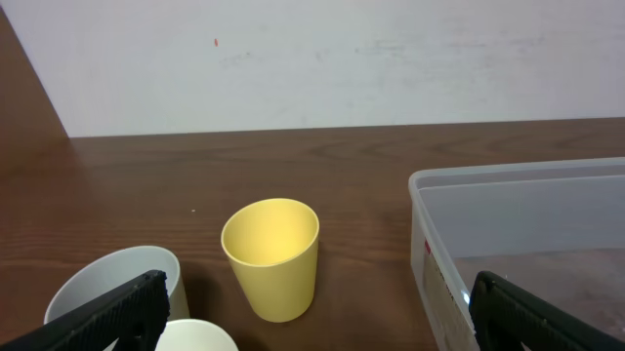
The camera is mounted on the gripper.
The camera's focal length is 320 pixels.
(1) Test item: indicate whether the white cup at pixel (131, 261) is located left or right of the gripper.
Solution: left
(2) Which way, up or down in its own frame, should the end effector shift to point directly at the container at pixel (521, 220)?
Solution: down
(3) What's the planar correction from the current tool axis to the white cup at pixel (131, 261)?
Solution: 5.6 inches left, 3.8 inches down
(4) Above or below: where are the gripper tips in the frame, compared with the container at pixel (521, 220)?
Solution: below
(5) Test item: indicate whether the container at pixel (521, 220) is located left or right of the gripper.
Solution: right
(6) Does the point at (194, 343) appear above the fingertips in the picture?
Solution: no
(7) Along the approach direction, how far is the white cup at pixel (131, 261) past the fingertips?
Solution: 4.7 inches
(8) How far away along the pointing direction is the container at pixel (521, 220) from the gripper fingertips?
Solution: 7.1 inches
